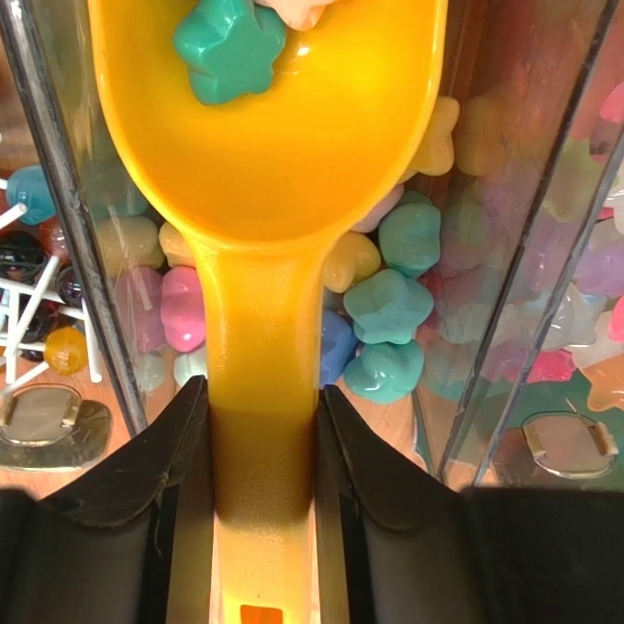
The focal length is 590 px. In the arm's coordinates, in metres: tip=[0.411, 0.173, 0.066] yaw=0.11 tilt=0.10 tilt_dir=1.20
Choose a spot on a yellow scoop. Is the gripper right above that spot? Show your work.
Yellow scoop: at (269, 138)
Going straight down, the gripper lands at: (267, 396)
Offset right in the image ≈ 0.002 m
Offset up in the image ≈ 0.067 m
Image right, in the arm's axes = (cos(yaw), sin(yaw)) = (cos(0.11), sin(0.11)) = (0.994, 0.110)
Image up, in the arm's axes = (-sin(yaw), cos(yaw)) = (-0.110, 0.994)
Move = offset right * image right + offset up * image up = 0.002 * (0.994, 0.110) + 0.067 * (-0.110, 0.994) = (-0.005, 0.067) m
New position = tip + move = (0.411, 0.173) + (-0.005, 0.067) = (0.406, 0.240) m
Length of the move = sqrt((-0.005)^2 + 0.067^2) = 0.067 m
Lined up (within 0.02 m)? 0.067 >= 0.02, so no
